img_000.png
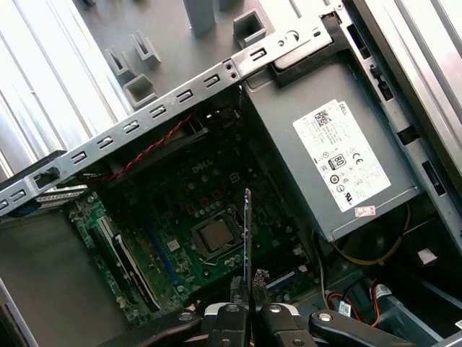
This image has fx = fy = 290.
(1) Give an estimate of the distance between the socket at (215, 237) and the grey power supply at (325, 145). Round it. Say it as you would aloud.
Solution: nineteen centimetres
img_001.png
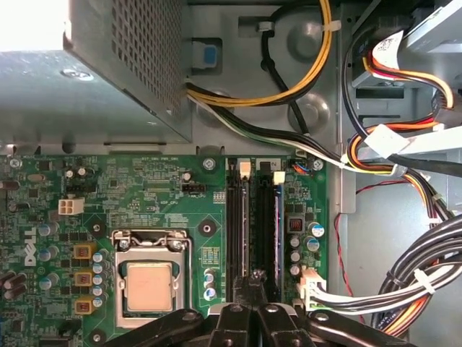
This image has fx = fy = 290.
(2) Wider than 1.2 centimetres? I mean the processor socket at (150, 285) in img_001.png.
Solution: yes
